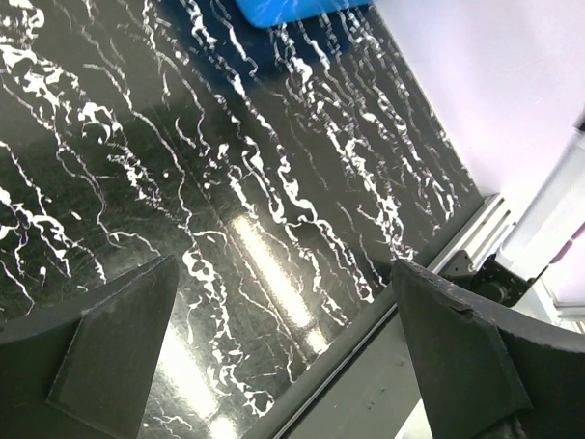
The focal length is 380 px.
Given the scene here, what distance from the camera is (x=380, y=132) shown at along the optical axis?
641 millimetres

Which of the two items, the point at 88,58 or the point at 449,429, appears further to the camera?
the point at 88,58

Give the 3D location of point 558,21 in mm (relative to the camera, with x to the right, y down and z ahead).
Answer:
(429, -319, 604)

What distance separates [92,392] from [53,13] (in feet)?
1.507

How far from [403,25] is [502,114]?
260 mm

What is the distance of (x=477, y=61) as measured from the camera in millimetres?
706

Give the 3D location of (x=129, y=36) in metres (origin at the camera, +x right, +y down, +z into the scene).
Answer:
(-0.193, -0.217, 0.439)

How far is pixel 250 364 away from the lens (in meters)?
0.428

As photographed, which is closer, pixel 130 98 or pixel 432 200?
pixel 130 98

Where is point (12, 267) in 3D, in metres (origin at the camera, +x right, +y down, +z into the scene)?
(-0.251, 0.043, 0.330)

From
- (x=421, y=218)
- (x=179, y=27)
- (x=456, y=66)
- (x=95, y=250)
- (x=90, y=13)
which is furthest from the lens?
(x=456, y=66)

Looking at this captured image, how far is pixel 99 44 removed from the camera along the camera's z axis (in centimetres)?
41.8

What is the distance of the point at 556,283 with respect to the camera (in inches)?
31.75

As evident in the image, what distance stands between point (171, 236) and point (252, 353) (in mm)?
162

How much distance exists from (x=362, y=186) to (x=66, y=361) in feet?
1.776

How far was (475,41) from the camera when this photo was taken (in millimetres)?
691

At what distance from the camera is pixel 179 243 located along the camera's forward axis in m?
0.415

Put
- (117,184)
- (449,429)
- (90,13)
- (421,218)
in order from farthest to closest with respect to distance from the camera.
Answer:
1. (421,218)
2. (90,13)
3. (117,184)
4. (449,429)

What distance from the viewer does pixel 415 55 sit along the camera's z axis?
0.745 m

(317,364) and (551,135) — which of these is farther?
(551,135)

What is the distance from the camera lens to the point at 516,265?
487 millimetres

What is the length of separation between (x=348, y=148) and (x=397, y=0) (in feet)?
1.238
